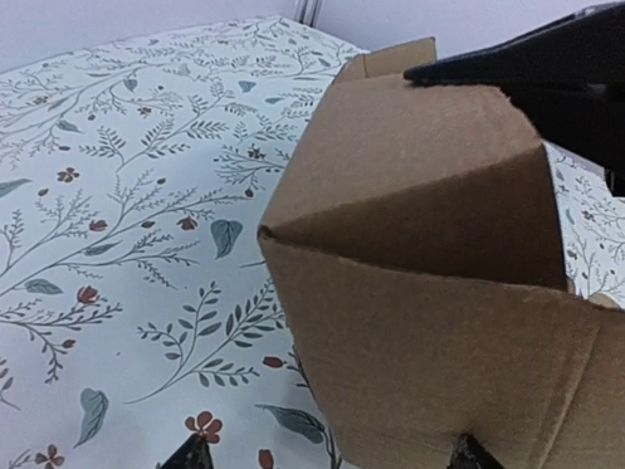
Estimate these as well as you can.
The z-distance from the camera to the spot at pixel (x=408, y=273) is 7.6 centimeters.
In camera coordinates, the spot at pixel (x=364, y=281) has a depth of 8.1 centimeters.
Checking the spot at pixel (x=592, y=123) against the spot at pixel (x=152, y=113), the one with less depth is the spot at pixel (x=592, y=123).
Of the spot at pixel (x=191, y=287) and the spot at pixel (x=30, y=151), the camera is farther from the spot at pixel (x=30, y=151).
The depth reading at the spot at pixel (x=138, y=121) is 33.2 centimeters.
